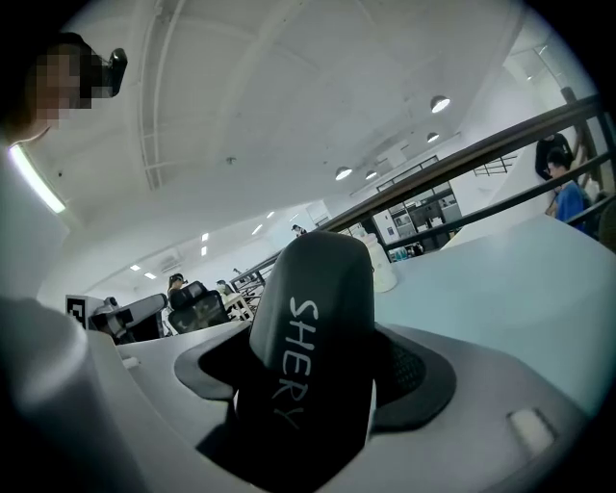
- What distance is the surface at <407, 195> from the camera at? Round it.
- 48 centimeters.
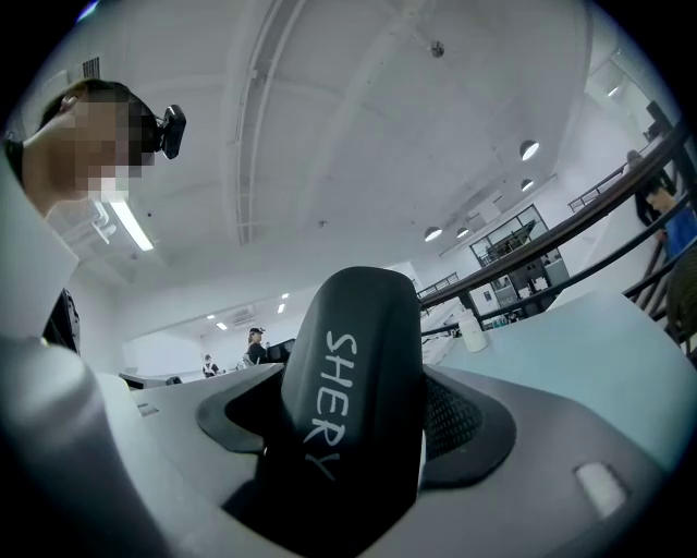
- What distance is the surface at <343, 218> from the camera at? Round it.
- 414 centimeters.
